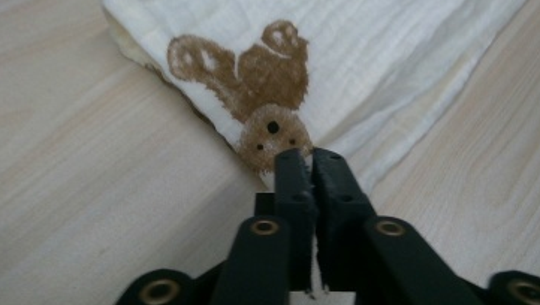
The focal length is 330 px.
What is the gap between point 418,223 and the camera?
13.2 cm

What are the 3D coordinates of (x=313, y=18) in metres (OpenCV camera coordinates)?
(0.023, -0.071, 0.171)

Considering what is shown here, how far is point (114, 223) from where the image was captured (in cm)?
12.2

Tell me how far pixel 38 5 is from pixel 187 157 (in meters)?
0.110

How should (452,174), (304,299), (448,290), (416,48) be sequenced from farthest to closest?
(416,48), (452,174), (304,299), (448,290)

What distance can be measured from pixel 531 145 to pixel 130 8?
19.4 centimetres

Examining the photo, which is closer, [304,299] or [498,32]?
[304,299]

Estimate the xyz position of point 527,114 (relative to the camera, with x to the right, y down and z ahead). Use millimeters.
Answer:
(130, -19, 159)

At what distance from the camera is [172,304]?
0.055 m

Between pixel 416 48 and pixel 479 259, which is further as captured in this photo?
pixel 416 48

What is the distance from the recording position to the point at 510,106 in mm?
160

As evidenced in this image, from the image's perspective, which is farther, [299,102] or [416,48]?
[416,48]

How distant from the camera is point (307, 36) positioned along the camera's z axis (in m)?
0.165

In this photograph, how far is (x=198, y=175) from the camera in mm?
132

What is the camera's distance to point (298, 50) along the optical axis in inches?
6.21

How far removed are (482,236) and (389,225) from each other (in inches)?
3.46

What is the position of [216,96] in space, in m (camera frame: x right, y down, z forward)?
(-0.020, -0.021, 0.124)

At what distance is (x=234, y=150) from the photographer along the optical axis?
128 mm

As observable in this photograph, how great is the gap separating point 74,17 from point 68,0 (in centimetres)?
1.2

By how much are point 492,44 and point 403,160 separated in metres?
0.097

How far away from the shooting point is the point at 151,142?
0.136m

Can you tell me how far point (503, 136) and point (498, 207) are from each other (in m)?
0.037

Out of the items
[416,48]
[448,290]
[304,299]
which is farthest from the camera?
[416,48]
